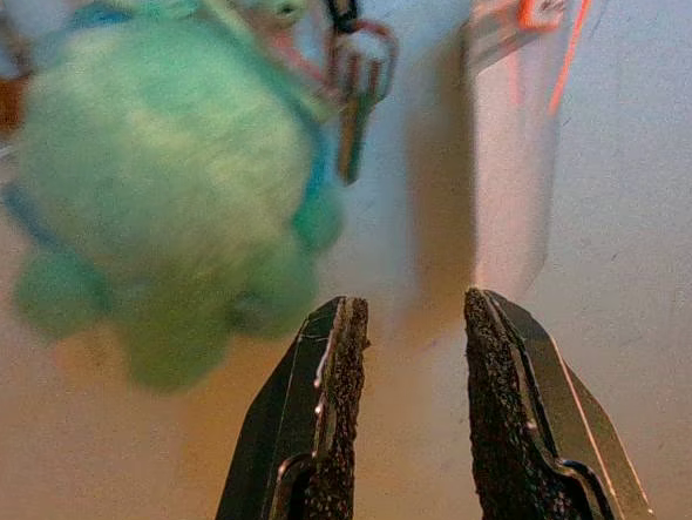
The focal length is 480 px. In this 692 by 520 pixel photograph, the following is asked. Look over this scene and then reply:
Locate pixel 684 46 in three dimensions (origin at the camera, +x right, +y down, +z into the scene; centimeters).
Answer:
(10.2, -6.4, 13.9)

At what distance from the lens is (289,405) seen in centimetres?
7.6

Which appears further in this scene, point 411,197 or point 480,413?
point 411,197

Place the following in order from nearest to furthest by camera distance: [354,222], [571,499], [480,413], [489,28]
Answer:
[571,499]
[480,413]
[489,28]
[354,222]

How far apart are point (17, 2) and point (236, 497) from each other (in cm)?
12.2

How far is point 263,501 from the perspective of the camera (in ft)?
0.208

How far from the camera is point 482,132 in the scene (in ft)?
0.475

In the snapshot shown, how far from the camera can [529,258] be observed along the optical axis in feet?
0.570

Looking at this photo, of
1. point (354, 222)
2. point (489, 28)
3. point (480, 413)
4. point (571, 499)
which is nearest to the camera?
point (571, 499)

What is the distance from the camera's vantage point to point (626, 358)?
20.6cm

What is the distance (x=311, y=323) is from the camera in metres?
0.096

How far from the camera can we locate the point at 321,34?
4.81 inches

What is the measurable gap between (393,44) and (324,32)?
2.0cm

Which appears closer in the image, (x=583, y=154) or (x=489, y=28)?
(x=489, y=28)

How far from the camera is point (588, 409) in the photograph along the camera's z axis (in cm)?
7.1

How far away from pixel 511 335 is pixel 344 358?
0.031 meters

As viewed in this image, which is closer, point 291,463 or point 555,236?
point 291,463

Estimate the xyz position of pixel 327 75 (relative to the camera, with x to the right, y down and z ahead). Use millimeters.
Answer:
(-5, -49, 128)

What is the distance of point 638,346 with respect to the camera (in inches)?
7.99

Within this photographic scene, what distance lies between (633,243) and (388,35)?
12.1cm

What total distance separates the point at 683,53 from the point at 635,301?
0.095 m

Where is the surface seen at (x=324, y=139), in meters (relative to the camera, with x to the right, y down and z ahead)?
(-0.006, -0.034, 0.136)
